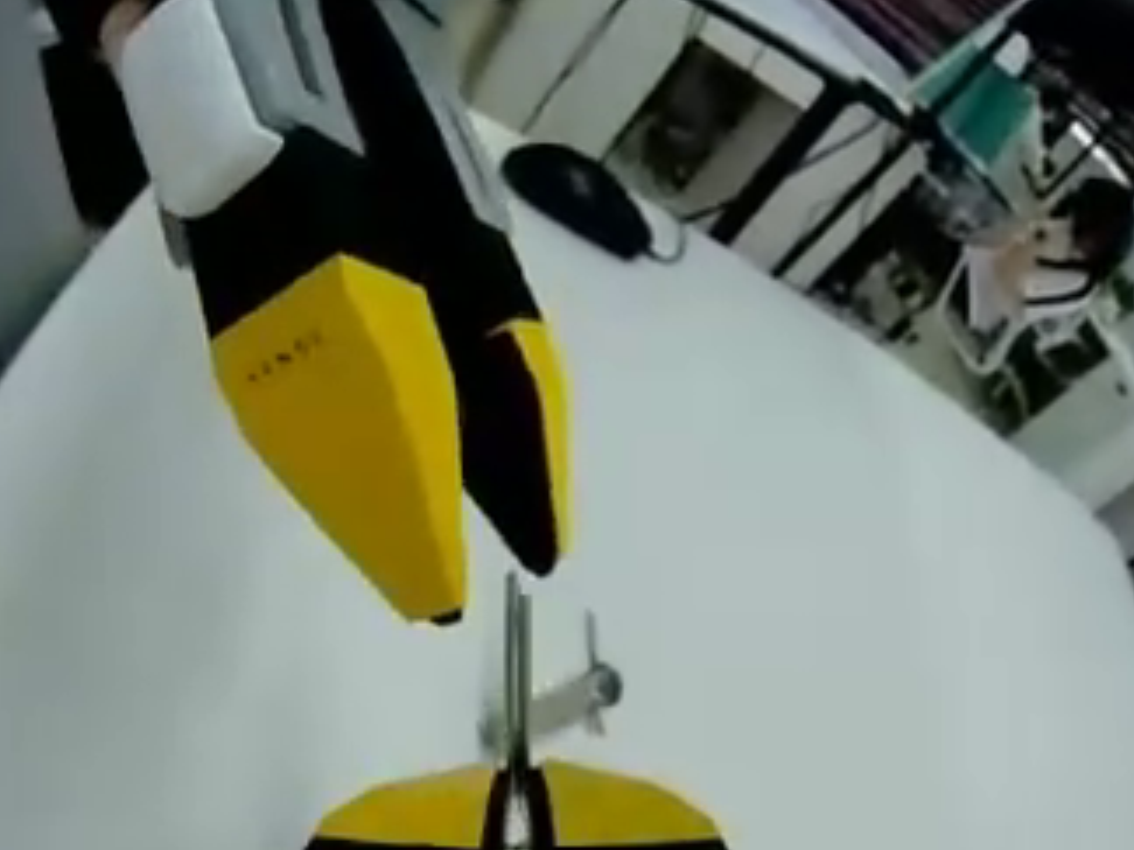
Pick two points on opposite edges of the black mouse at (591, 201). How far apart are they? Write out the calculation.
Physical size ≈ 10.4 cm
Edge pixels: (512, 152), (649, 237)
Size in pixels = √((649 − 512)² + (237 − 152)²) = 161 px
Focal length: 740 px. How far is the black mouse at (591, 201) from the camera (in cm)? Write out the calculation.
Distance from the camera = focal length × physical size ÷ size in pixels = 740 × 10.4 ÷ 161 = 47.8 cm
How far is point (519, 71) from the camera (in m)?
1.965
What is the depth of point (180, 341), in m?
0.269
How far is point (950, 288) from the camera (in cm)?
195.4
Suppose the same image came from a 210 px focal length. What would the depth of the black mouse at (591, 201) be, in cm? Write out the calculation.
Distance from the camera = focal length × physical size ÷ size in pixels = 210 × 10.4 ÷ 161 = 13.6 cm
